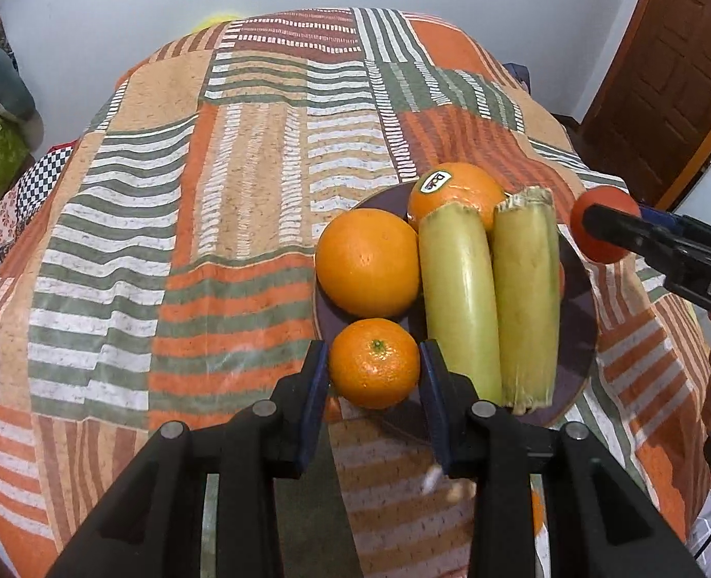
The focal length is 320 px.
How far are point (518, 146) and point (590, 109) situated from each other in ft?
6.416

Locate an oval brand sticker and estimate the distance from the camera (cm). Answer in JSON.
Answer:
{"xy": [435, 182], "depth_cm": 17.9}

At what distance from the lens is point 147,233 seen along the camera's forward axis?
212mm

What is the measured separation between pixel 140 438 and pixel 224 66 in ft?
1.229

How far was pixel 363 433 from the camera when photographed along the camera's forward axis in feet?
0.492

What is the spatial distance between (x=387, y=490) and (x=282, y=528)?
0.058 metres

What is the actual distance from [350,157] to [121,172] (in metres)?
0.221

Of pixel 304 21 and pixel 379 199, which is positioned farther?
pixel 304 21

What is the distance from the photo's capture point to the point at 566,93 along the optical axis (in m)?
1.386

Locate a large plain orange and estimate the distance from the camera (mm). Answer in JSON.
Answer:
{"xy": [368, 260], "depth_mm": 156}

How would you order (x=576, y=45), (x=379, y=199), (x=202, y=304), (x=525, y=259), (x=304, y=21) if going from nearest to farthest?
1. (x=525, y=259)
2. (x=202, y=304)
3. (x=379, y=199)
4. (x=304, y=21)
5. (x=576, y=45)

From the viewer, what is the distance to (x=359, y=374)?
100 millimetres

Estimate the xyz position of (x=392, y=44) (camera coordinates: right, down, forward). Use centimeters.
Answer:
(5.0, -37.0, 37.3)

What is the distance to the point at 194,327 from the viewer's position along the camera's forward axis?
0.588 feet

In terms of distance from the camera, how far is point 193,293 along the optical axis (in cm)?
19.0

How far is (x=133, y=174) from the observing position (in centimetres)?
23.0

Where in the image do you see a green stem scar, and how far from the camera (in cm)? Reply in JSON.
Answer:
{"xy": [377, 346], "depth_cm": 10.5}

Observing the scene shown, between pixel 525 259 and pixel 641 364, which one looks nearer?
pixel 525 259

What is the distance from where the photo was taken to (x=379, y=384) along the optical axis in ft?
0.324

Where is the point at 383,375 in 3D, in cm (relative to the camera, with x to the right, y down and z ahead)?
(0.9, 2.8, 9.9)

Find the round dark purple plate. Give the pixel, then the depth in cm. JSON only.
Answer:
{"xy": [584, 327], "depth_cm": 17.2}
